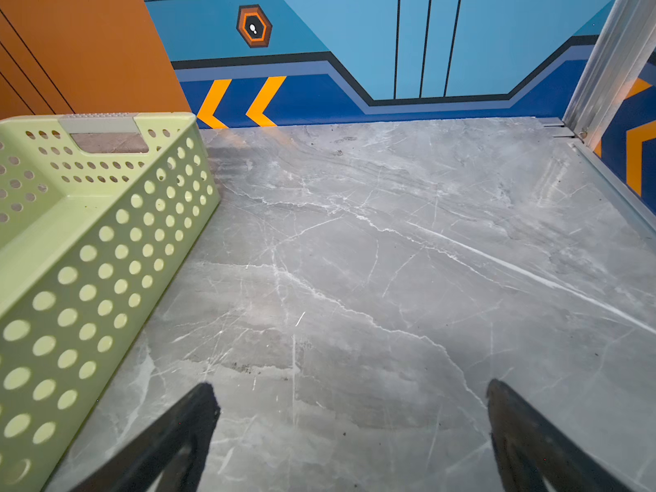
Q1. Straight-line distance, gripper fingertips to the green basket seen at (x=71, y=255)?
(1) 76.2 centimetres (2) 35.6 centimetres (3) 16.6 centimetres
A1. 3

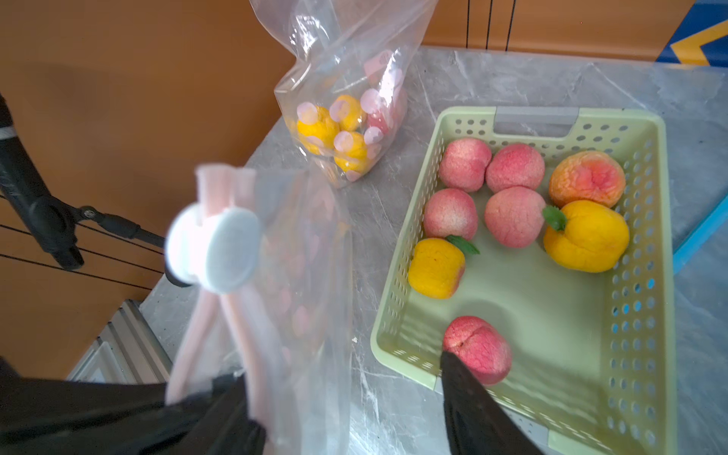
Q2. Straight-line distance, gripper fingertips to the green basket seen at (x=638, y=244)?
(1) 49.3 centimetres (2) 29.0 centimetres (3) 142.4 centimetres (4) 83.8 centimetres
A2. 2

